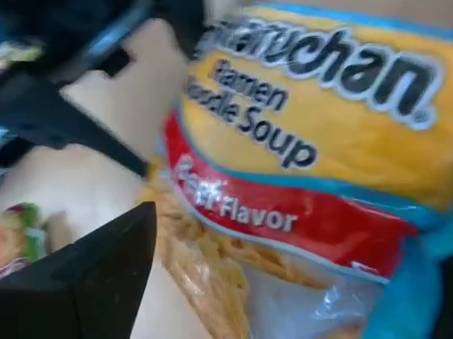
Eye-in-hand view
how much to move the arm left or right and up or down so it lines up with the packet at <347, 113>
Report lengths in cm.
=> 2.7 cm to the right, then 3.4 cm up
